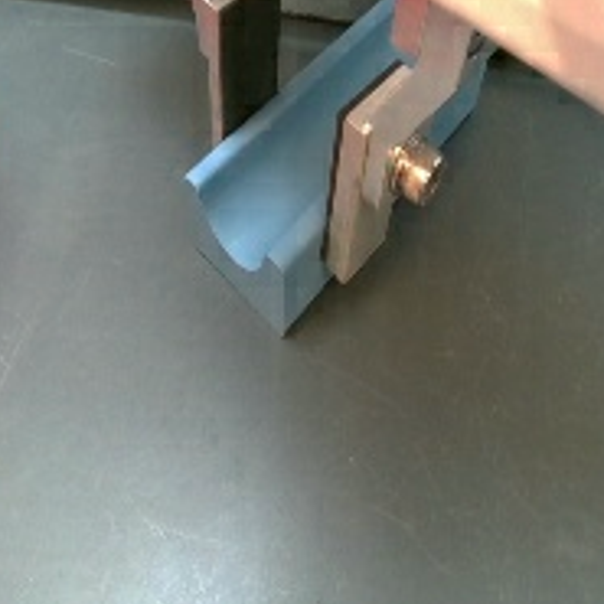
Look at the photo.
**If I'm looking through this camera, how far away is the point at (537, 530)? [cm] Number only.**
11.9

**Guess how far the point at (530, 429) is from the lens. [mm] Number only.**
130

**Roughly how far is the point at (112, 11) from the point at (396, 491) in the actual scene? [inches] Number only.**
7.7

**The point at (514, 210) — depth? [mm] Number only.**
164

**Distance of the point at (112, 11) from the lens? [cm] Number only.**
22.0

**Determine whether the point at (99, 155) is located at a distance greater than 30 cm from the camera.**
Nope.

